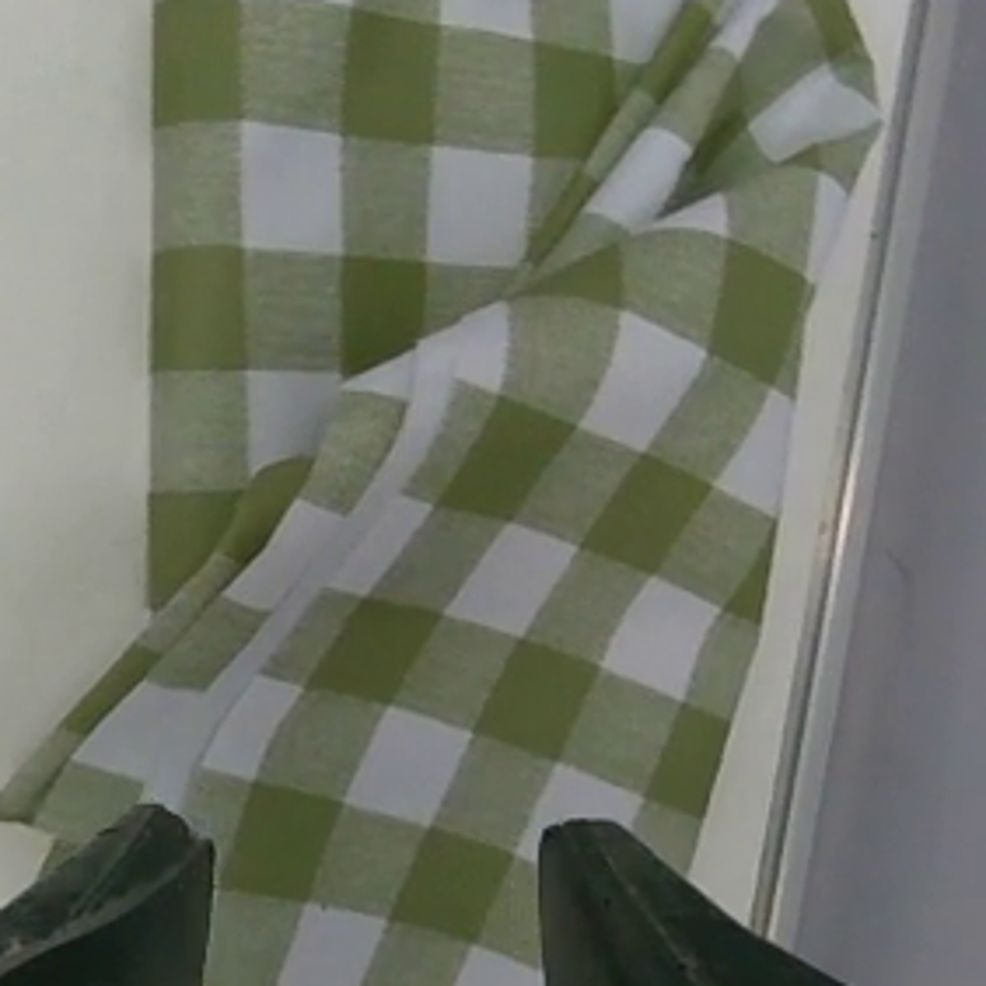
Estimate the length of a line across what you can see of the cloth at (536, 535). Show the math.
Real size ≈ 14.4 cm
Edges: (154, 471), (764, 574)
Size in the image = √((764 - 154)² + (574 - 471)²) = 619 px
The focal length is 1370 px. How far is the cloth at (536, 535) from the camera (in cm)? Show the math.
Distance from the camera = focal length × real size / size in the image = 1370 × 14.4 / 619 = 31.9 cm
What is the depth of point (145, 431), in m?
0.296
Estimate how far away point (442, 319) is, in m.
0.314
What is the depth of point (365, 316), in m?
0.300
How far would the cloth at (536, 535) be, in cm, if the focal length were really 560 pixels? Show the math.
Distance from the camera = focal length × real size / size in the image = 560 × 14.4 / 619 = 13.0 cm
